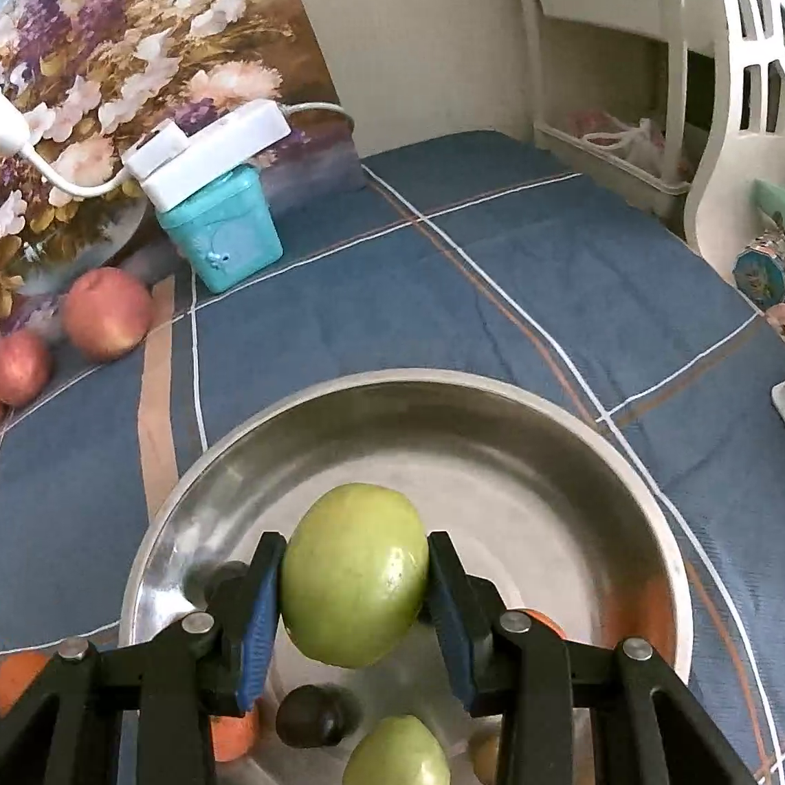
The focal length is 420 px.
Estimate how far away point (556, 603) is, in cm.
15.3
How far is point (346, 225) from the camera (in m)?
0.332
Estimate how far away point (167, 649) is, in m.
0.071
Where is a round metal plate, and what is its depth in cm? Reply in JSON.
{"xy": [545, 513], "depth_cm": 17.1}
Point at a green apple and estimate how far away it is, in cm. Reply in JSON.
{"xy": [354, 569], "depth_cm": 9.7}
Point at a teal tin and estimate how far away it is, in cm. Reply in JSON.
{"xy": [220, 227], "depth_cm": 28.1}
